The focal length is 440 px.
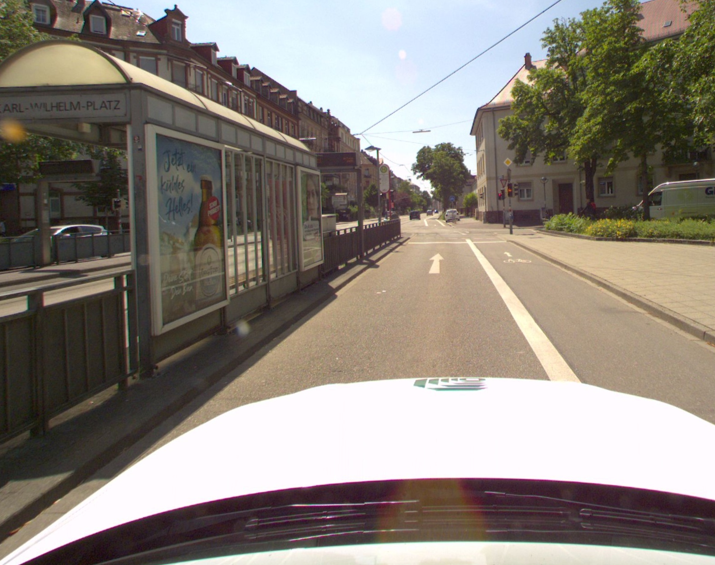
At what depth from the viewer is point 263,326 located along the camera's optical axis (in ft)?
20.6

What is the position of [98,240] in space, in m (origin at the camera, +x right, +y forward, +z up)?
(-8.91, 17.74, 1.62)

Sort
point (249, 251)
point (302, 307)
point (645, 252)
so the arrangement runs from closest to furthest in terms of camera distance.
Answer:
point (249, 251)
point (302, 307)
point (645, 252)

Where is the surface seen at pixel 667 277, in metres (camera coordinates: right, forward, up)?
(5.85, 7.50, 0.01)

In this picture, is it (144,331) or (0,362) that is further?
(144,331)

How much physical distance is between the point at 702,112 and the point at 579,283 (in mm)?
5843

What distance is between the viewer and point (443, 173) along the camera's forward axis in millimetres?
65370

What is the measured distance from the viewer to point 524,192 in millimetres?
36002

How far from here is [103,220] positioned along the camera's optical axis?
129 ft

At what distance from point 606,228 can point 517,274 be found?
24.8 feet

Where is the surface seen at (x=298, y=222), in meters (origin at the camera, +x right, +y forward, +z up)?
(-0.98, 8.05, 1.06)

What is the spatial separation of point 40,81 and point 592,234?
16.0 m

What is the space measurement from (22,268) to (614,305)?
1594cm

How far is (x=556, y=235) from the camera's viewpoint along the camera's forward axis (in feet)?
65.7

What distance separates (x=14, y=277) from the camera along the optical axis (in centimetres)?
1418

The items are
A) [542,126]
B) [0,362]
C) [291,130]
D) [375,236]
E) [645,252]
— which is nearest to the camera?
[0,362]

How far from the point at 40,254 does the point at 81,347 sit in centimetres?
1385

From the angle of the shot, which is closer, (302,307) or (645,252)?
(302,307)

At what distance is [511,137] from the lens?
35.7 m

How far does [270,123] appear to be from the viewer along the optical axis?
58089 millimetres

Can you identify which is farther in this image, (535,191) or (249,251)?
(535,191)

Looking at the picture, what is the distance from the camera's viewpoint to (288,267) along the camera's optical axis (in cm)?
842

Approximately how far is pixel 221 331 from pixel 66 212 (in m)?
38.6
